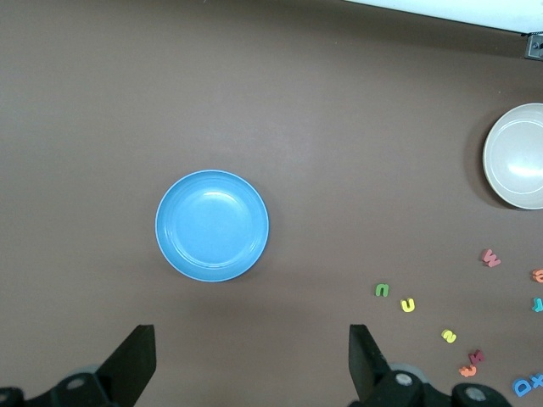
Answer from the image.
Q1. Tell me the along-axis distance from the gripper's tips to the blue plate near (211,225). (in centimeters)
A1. 43.2

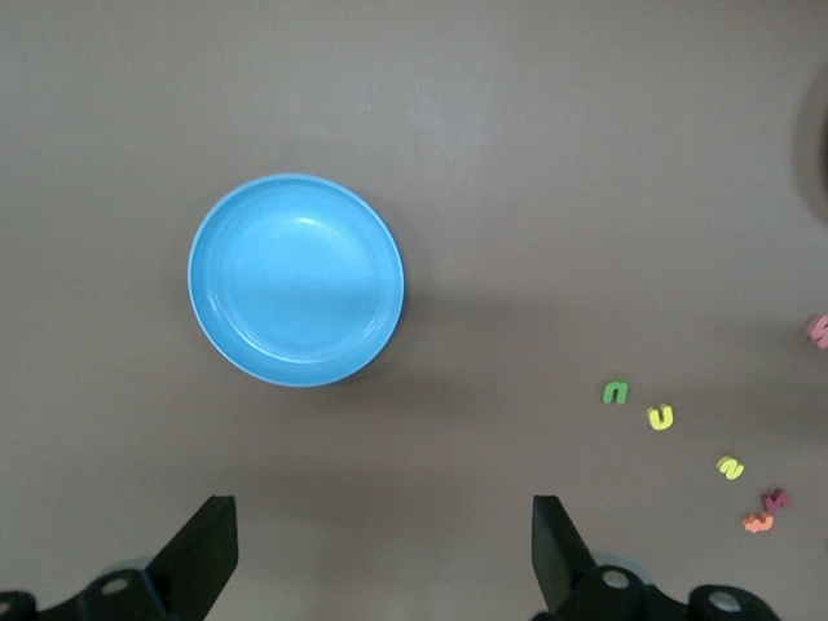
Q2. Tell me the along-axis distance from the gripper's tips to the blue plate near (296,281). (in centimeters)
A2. 32.3

